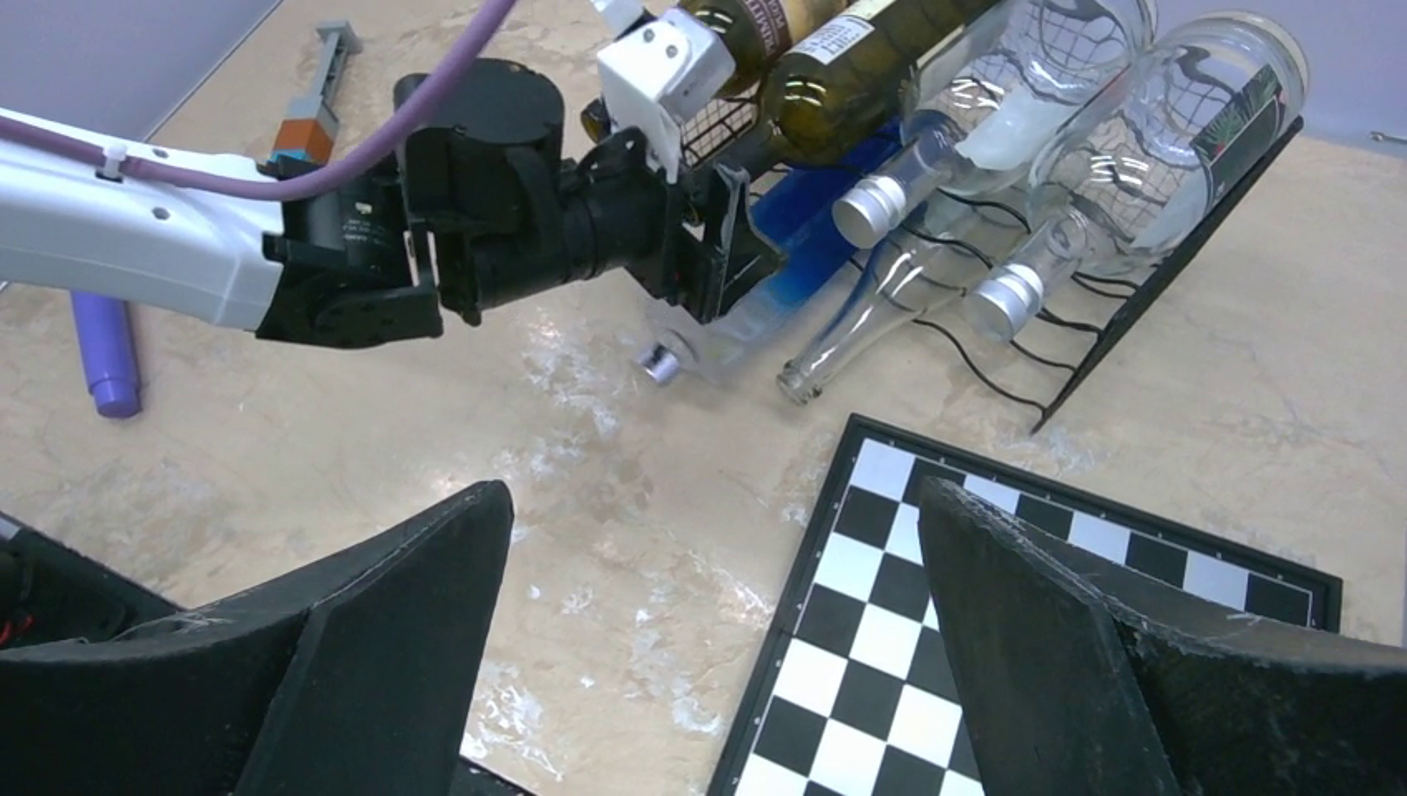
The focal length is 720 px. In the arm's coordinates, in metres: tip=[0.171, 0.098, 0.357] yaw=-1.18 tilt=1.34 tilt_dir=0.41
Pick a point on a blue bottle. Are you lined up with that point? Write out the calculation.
Blue bottle: at (815, 249)
Spot straight below the gripper: (761, 723)
Error right in the image ≈ 0.051 m
Error up in the image ≈ 0.319 m
Image right, in the arm's axes = (cos(yaw), sin(yaw)) = (cos(-1.18), sin(-1.18)) = (0.381, -0.925)
Image up, in the arm's axes = (-sin(yaw), cos(yaw)) = (0.925, 0.381)
Move = error right × image right + error up × image up = 0.051 × (0.381, -0.925) + 0.319 × (0.925, 0.381) = (0.315, 0.074) m
New position = tip + move = (0.171, 0.098) + (0.315, 0.074) = (0.486, 0.172) m
Distance to move = √(0.315² + 0.074²) = 0.324 m
Lined up (within 0.02 m)? 0.324 ≥ 0.02, so no
